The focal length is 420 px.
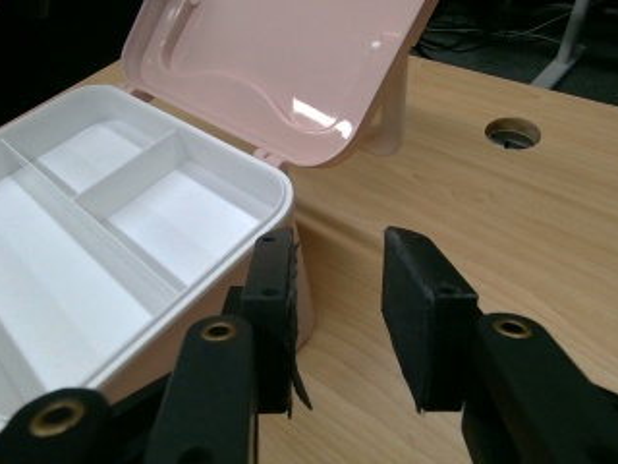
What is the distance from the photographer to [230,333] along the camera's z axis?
6.9 centimetres

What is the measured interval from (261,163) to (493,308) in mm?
191

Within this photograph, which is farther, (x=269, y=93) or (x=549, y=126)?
(x=549, y=126)

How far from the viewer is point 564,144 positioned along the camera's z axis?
387mm

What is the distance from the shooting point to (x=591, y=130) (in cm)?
39.4

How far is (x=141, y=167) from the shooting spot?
0.819ft

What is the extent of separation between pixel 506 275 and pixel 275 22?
0.791 feet

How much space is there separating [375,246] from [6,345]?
0.25m

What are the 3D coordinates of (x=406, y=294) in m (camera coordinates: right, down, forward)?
(0.020, 0.013, 0.084)

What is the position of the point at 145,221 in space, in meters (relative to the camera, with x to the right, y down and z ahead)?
(-0.093, -0.006, 0.239)

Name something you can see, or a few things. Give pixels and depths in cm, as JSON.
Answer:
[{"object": "lid", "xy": [282, 58], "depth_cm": 26.8}]

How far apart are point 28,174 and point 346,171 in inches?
10.17

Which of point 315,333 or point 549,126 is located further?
point 549,126

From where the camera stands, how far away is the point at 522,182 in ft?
1.20

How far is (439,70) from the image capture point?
0.49 meters

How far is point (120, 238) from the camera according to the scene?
233 mm

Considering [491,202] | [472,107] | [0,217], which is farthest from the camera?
[472,107]

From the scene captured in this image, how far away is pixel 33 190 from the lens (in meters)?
0.27
